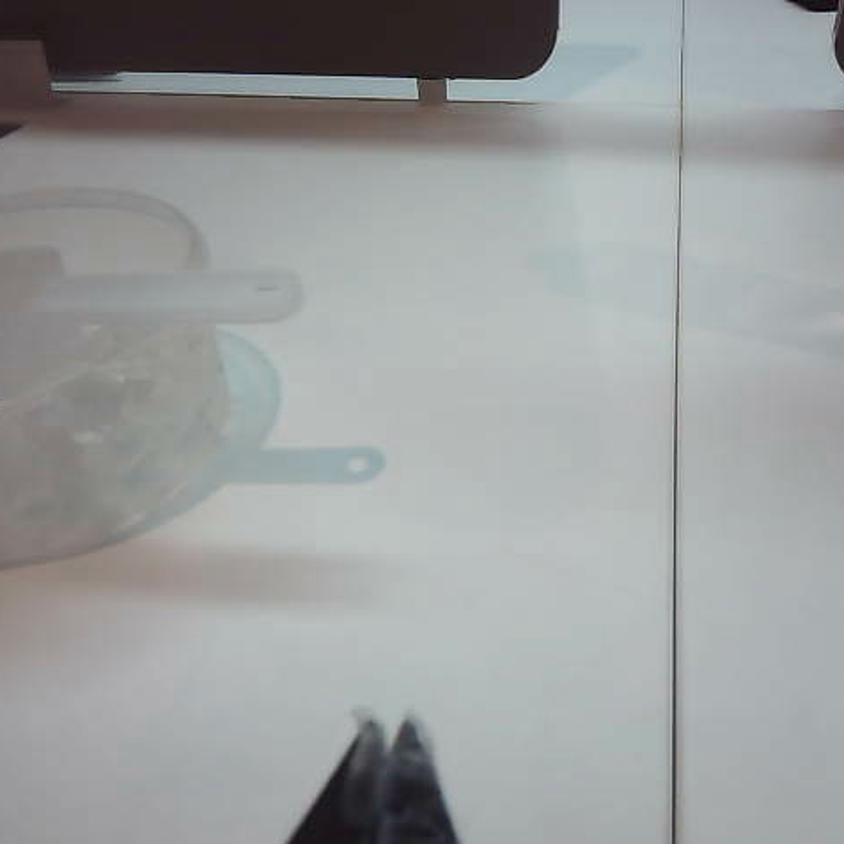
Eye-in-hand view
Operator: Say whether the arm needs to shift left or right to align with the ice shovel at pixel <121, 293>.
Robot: left
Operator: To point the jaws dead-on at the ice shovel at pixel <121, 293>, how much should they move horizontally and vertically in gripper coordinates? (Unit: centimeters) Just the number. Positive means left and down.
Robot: 11.4, 2.5
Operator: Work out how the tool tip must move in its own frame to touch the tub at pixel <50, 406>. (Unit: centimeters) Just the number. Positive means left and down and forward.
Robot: 12.6, 4.8, 15.6
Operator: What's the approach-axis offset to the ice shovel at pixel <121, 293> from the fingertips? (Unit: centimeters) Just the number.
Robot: 19.5
